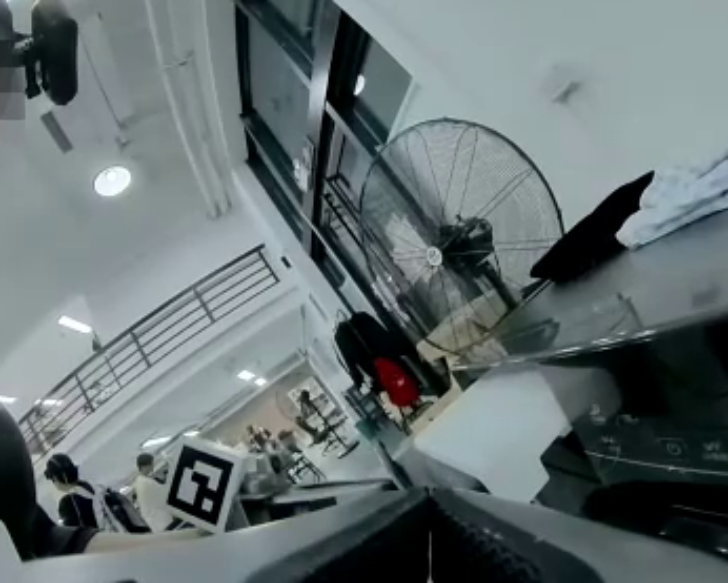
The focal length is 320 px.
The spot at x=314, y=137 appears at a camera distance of 2678mm.
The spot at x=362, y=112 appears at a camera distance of 2291mm.
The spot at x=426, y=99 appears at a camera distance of 1626mm.
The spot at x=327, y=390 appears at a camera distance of 5209mm.
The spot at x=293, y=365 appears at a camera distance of 5381mm.
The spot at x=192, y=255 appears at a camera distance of 5364mm.
